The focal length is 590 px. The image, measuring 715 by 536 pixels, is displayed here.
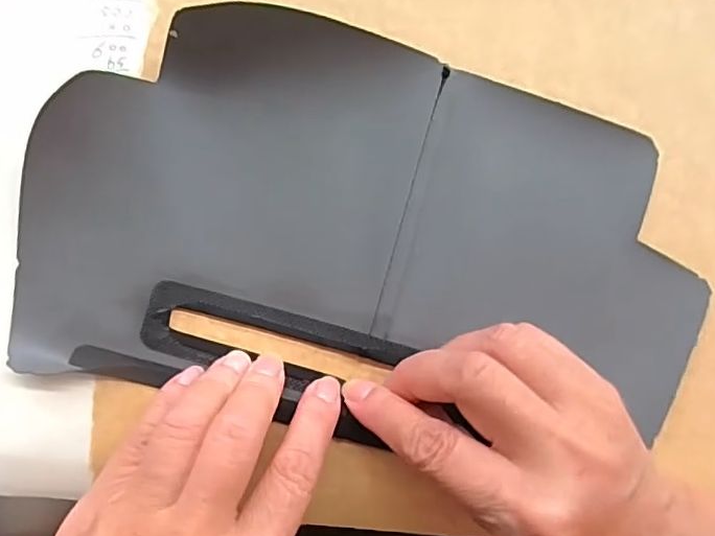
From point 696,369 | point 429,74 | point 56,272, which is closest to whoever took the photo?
point 56,272

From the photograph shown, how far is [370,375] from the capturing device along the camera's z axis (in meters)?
0.257

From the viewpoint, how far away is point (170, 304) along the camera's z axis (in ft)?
0.785

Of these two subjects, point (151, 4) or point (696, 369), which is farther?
point (696, 369)

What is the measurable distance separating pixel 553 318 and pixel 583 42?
0.403 ft

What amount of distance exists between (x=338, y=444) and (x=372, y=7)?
0.188 meters

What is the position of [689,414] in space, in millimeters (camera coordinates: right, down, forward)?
(155, 69, 284)

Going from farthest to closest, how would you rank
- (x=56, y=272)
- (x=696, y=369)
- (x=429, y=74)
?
(x=696, y=369)
(x=429, y=74)
(x=56, y=272)

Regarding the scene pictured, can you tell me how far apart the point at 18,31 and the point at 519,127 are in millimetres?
211

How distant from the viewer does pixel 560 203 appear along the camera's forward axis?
0.276m

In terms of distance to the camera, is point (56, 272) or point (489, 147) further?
point (489, 147)

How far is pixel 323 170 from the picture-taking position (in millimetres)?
251

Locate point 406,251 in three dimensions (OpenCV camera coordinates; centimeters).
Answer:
(2.0, -0.7, 25.7)

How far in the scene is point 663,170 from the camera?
0.281 meters

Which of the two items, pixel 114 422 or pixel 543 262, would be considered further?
pixel 543 262

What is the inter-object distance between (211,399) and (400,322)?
0.289 feet

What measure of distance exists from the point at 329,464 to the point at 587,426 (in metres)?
0.107

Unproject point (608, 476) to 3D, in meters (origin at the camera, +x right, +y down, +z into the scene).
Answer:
(0.085, 0.072, 0.202)

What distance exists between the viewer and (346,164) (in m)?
0.252

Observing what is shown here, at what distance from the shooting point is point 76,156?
22.5 centimetres

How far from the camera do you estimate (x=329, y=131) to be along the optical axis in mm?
249

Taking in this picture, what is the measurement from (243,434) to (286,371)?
0.177 ft

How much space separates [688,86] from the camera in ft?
0.938
